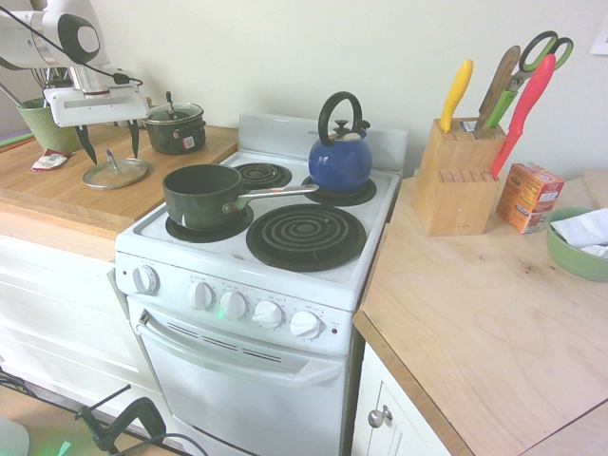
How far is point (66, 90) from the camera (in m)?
0.794
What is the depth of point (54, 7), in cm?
67.7
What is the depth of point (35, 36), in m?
0.653
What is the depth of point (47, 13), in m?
0.657
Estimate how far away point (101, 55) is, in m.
0.779
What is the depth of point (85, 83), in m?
0.778
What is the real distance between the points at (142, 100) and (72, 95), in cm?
13.9
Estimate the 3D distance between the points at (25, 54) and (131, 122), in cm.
23.2
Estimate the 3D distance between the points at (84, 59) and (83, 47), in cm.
2.3
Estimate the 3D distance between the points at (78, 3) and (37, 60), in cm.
14.1
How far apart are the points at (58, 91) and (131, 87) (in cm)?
14.7
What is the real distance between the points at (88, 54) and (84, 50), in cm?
1.5
